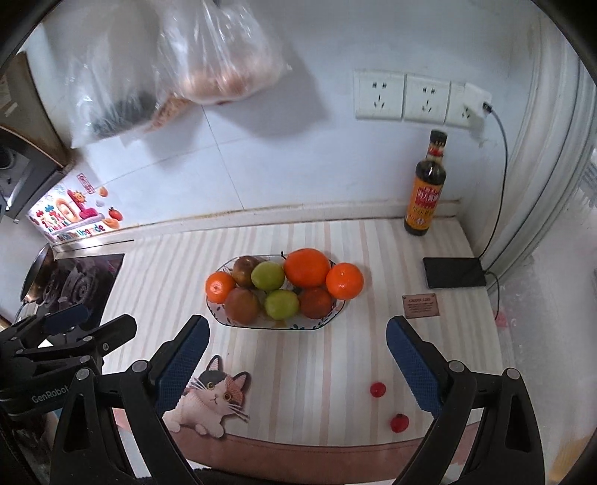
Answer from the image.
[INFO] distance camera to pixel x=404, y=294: 16.0 in
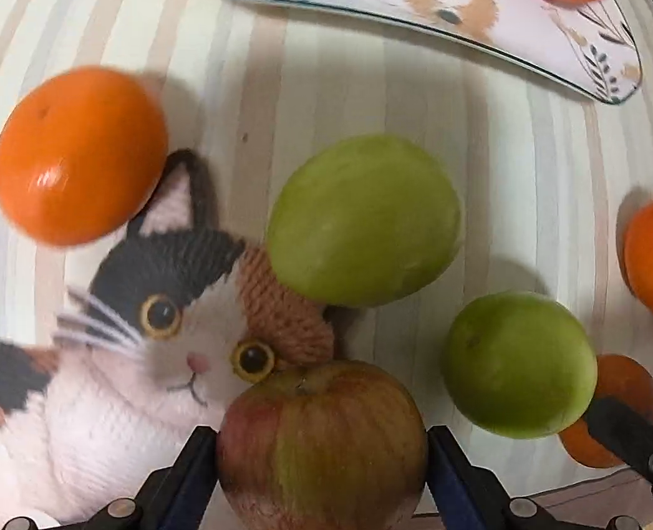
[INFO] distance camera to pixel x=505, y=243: 6.1 in
